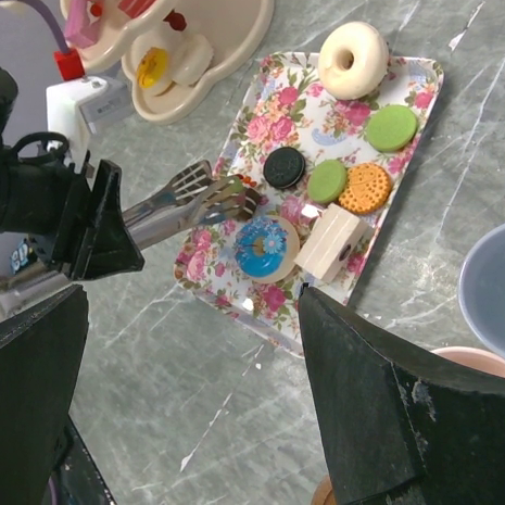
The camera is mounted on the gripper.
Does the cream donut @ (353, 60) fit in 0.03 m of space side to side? No.
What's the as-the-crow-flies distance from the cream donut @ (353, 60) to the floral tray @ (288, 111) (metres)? 0.093 m.
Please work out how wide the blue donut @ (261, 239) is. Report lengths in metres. 0.059 m.
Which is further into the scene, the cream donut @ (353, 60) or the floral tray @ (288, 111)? The floral tray.
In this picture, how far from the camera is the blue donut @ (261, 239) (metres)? 0.424 m.
